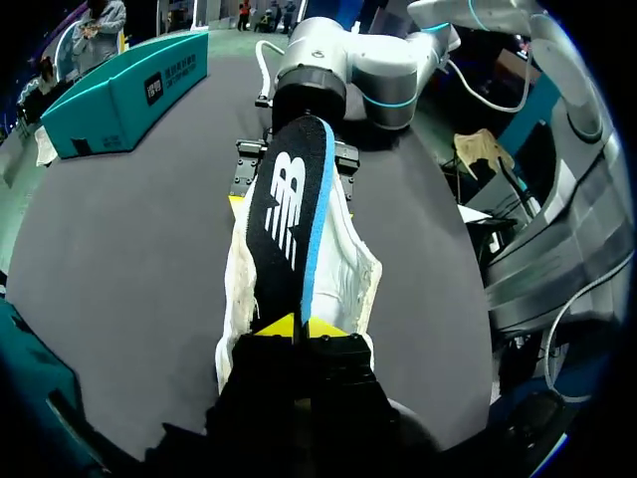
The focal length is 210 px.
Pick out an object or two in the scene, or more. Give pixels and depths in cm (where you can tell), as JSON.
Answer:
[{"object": "open shoe", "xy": [343, 270]}, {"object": "insole", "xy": [290, 199], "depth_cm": 12.3}]

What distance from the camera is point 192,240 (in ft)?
0.68

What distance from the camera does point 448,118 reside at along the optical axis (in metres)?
3.02

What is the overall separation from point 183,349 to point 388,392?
0.708ft

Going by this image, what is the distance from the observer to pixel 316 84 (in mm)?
139

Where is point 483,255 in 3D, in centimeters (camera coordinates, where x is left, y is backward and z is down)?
(-65.5, -60.2, 6.5)

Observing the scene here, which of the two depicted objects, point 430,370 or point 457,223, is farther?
point 457,223

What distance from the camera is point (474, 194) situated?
5.064 feet

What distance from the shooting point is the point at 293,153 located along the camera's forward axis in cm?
12.9

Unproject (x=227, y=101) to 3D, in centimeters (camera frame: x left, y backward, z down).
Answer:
(17.6, -35.1, -29.0)

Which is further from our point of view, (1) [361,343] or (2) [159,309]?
(2) [159,309]

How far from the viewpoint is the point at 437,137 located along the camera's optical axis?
2287 mm

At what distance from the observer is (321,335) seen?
8.9 cm

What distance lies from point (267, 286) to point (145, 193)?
235 mm

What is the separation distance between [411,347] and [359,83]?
1.245 feet

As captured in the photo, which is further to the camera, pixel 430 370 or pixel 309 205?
pixel 430 370

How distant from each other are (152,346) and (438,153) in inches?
107.57

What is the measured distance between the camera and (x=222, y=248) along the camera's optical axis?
21.2cm
